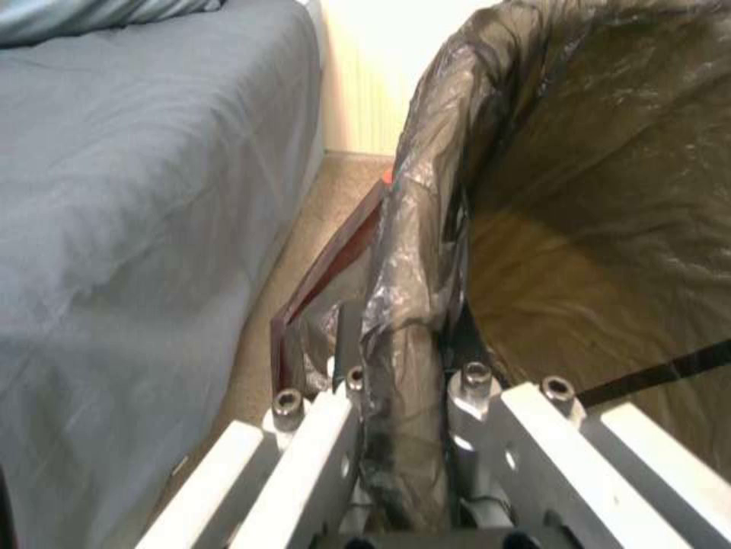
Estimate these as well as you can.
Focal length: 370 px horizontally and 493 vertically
Estimate the camera's range to point x=485, y=48. I need it in centimeters. Round it.
14 cm
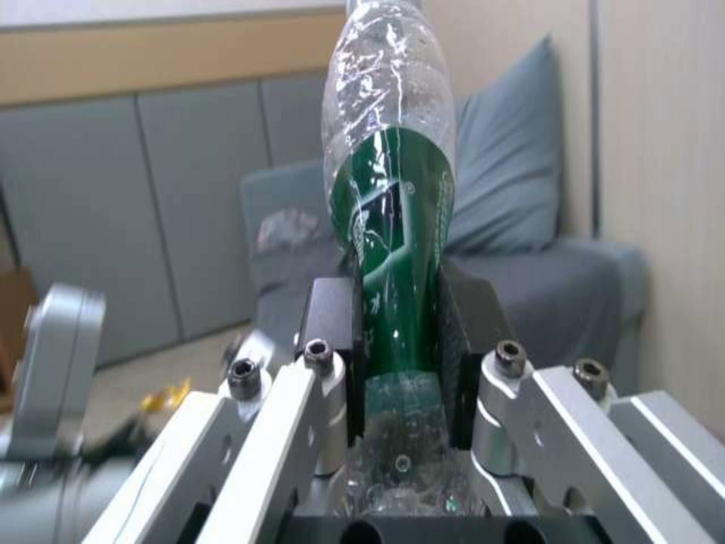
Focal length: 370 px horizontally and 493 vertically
Estimate the camera's range to the bottle at x=393, y=218. I need it in centimeters. Round it.
12 cm
